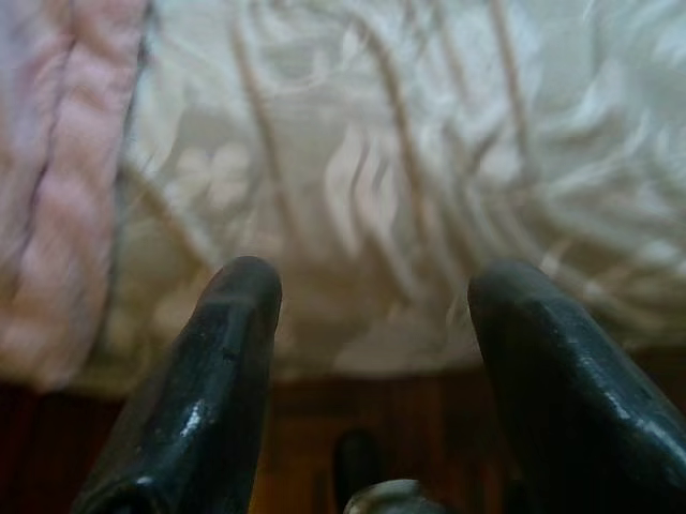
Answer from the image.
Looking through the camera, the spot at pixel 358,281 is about 288 mm away.
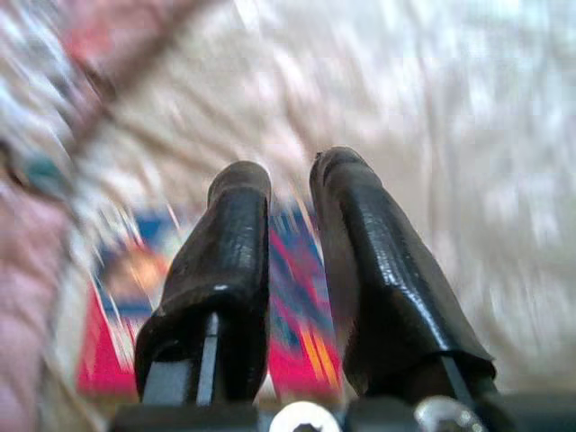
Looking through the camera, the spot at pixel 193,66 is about 404 mm away.
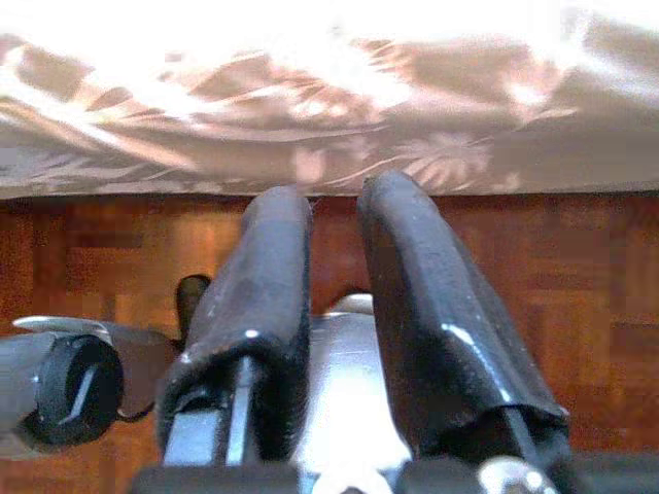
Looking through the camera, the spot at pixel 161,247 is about 727 mm away.
